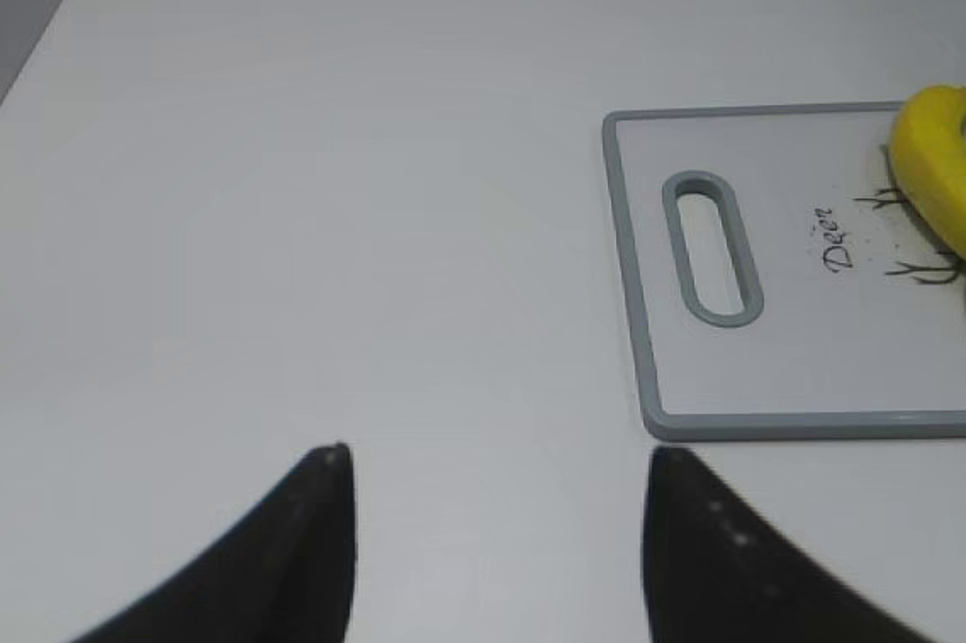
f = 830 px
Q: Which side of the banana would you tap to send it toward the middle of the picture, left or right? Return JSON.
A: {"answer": "right"}
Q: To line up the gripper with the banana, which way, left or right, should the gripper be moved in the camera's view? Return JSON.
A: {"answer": "right"}
